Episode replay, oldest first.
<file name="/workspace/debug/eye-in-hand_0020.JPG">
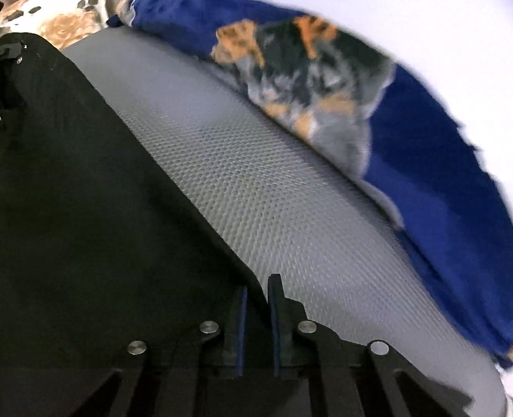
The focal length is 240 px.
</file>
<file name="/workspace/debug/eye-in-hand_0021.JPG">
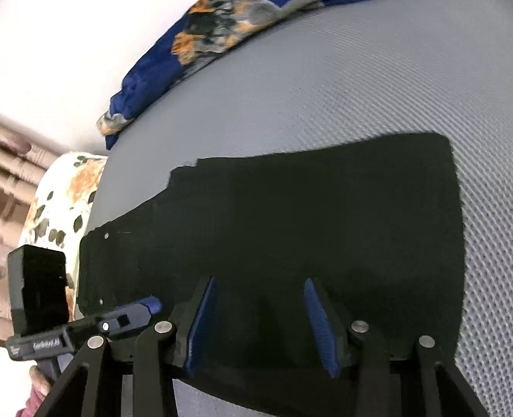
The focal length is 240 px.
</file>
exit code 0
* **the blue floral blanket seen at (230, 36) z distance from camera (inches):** 14
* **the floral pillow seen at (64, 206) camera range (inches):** 22
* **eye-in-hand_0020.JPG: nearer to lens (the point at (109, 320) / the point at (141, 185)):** point at (109, 320)
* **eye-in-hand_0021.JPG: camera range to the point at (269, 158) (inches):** 9
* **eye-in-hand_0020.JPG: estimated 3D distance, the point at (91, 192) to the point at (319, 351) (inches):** 7
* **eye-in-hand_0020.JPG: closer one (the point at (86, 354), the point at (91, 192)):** point at (86, 354)
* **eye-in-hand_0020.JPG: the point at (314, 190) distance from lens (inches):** 8
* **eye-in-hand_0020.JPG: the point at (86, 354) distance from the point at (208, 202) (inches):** 5
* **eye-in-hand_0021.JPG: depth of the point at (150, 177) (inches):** 14
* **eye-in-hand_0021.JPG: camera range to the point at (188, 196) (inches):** 10
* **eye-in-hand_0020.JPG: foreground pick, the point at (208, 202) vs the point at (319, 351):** point at (319, 351)
